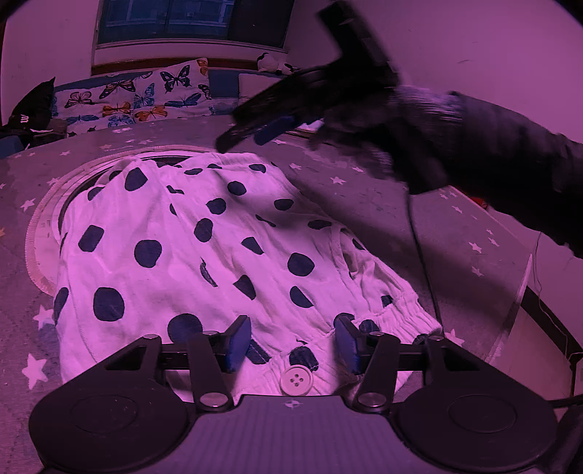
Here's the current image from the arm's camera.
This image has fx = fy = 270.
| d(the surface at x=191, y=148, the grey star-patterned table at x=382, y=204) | 297 mm |
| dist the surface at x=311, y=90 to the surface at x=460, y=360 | 183 mm |
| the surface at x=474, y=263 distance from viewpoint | 295 mm |
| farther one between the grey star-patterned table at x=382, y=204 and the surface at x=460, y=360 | the grey star-patterned table at x=382, y=204 |
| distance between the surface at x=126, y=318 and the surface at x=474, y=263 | 367 mm |
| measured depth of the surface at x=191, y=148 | 376 mm |
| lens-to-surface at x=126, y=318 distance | 127 mm |
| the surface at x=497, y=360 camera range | 183 mm |
